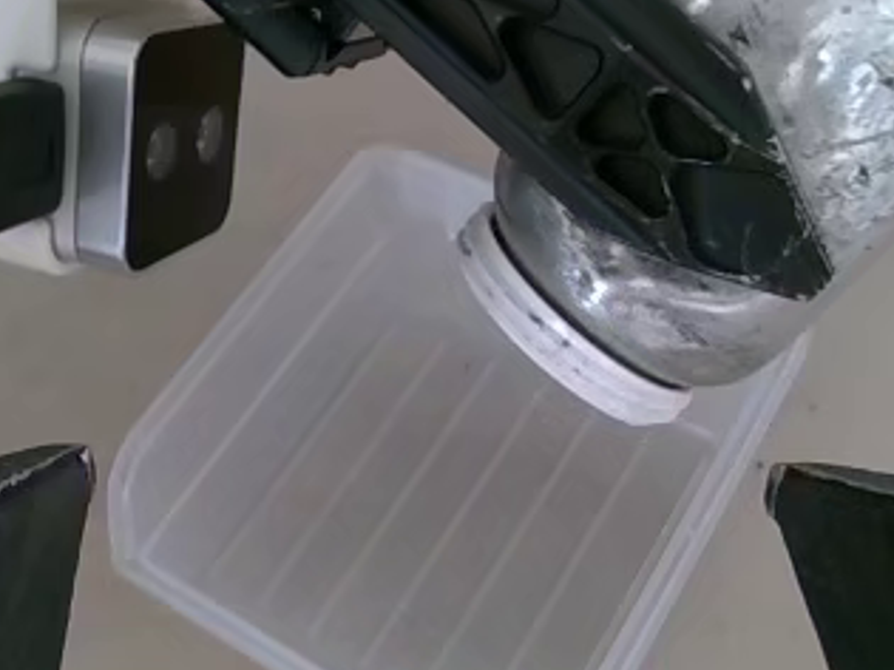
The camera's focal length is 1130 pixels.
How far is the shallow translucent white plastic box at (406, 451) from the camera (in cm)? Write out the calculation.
Actual size ≈ 11.1 cm
Opposite edges: (205, 344), (676, 595)
Apparent size = sqrt((676 - 205)^2 + (595 - 344)^2) = 534 px
Depth = focal length * actual size / apparent size = 1130 * 11.1 / 534 = 23.5 cm
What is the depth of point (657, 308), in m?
0.147
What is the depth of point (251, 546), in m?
0.248
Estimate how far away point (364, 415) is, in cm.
26.1
